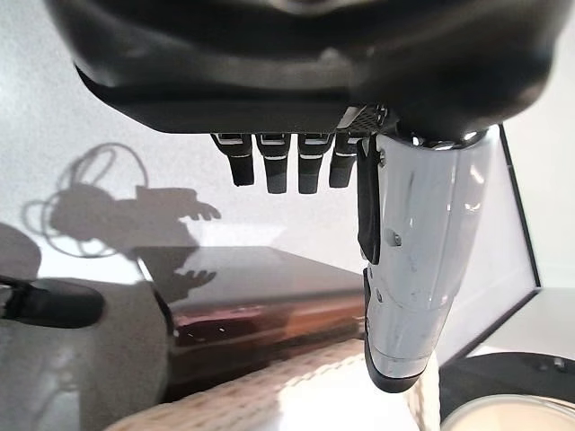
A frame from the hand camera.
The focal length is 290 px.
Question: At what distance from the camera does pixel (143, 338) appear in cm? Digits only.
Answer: 50.0

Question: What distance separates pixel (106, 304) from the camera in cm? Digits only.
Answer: 47.3

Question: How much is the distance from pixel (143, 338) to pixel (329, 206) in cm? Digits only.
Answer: 49.0

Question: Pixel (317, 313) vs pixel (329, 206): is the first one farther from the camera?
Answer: No.

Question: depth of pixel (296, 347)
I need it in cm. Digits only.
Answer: 25.5

